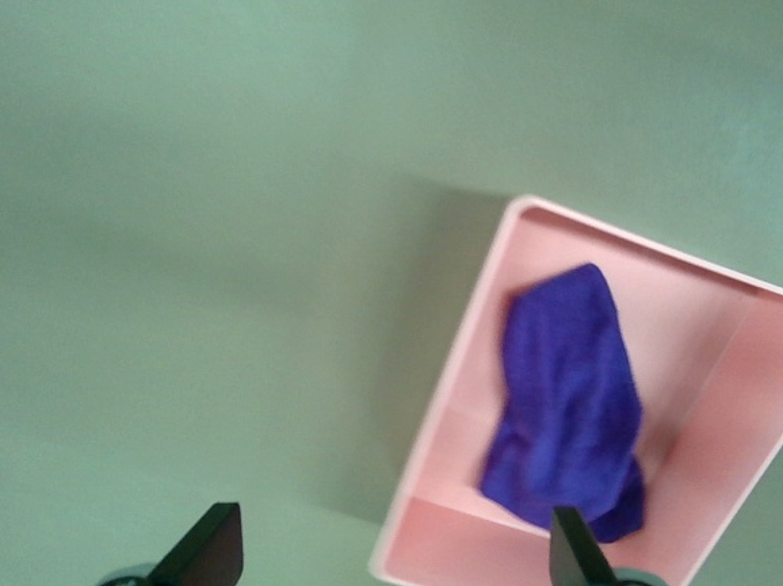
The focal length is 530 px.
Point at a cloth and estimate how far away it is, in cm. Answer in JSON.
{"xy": [564, 440], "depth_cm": 45.0}
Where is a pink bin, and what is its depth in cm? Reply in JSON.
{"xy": [733, 352], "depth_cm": 43.3}
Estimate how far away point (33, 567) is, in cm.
56.3
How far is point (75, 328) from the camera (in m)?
0.462
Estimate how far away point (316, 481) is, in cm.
50.9
